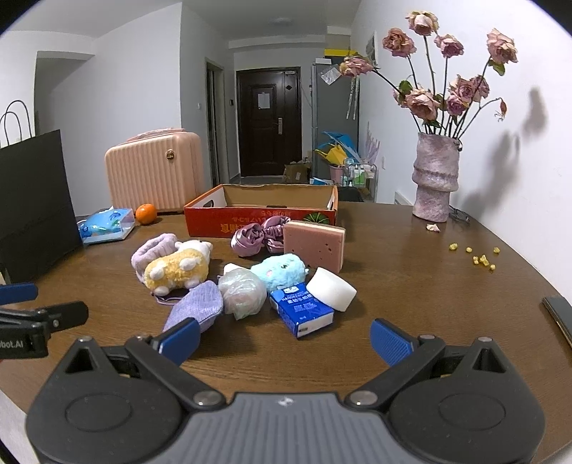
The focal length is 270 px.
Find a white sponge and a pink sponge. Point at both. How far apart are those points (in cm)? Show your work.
White sponge: pixel (331, 289), depth: about 32.2 cm
Pink sponge: pixel (315, 245), depth: about 43.1 cm
Difference in the image plane: about 6.0 cm
Depth difference = 43.1 - 32.2 = 10.9 cm
Distance = sqrt(difference in the image plane^2 + depth difference^2) = sqrt(6.0^2 + 10.9^2) = 12.4 cm
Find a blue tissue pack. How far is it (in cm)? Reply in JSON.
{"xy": [302, 309], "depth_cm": 31.6}
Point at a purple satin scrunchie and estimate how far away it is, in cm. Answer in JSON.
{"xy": [257, 234], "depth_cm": 47.9}
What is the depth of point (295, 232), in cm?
43.7
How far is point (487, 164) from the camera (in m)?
0.605
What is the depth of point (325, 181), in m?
3.040
